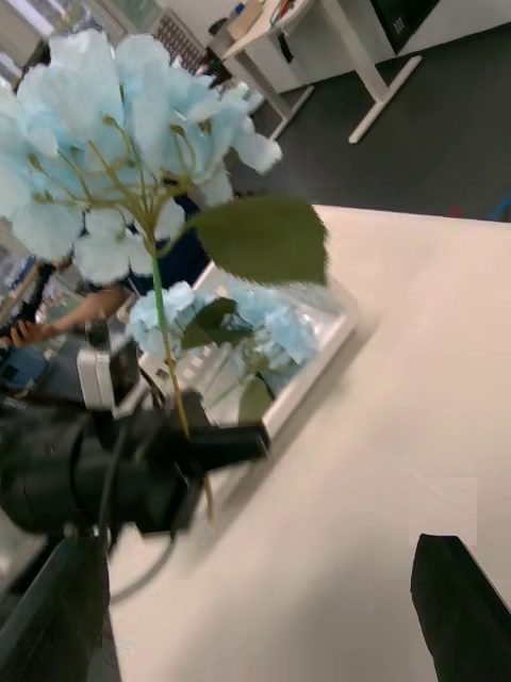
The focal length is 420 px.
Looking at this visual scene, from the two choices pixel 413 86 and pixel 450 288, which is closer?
pixel 450 288

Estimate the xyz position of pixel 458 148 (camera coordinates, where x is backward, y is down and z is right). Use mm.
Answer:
(-1769, -827, 889)

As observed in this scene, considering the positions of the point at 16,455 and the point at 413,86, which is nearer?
the point at 16,455

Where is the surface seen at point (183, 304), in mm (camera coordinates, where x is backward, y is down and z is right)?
(-585, -53, -92)

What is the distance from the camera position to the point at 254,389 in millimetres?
583

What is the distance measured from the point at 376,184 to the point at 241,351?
5.882 feet

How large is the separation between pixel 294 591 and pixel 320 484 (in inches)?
4.38

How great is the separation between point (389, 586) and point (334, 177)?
237.1 centimetres

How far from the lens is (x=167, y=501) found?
26.8 centimetres

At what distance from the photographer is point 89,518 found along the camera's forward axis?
0.307 meters

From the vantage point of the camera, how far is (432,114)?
2.025 m

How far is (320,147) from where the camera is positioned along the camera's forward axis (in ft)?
8.906

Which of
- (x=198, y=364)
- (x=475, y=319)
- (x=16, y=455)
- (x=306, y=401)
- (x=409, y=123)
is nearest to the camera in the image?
(x=16, y=455)

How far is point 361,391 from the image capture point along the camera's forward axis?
1.634 ft

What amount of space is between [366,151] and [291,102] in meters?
1.609

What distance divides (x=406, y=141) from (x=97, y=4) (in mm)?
3008

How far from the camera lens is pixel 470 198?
158.4cm

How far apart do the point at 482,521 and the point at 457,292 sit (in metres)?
0.250

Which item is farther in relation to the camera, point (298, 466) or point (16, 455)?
point (298, 466)

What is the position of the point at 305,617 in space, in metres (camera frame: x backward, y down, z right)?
(-0.403, 0.268, 0.054)

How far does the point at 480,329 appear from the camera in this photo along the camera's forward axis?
43.3 centimetres

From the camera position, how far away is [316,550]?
43.1cm

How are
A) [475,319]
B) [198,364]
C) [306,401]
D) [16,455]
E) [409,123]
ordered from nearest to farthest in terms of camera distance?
[16,455] → [475,319] → [306,401] → [198,364] → [409,123]
